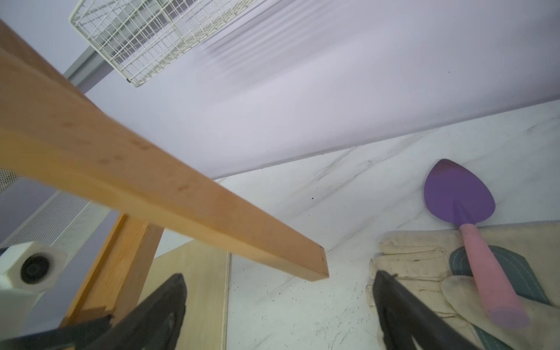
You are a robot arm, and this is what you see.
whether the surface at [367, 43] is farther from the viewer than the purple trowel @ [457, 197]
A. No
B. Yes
B. Yes
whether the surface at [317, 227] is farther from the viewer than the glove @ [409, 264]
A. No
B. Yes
B. Yes
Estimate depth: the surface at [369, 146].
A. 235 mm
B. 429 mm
B. 429 mm
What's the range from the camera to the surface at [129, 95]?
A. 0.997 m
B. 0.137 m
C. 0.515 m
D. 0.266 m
C. 0.515 m
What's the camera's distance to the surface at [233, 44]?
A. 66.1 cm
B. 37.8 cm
B. 37.8 cm
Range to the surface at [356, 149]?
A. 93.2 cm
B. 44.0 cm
B. 44.0 cm
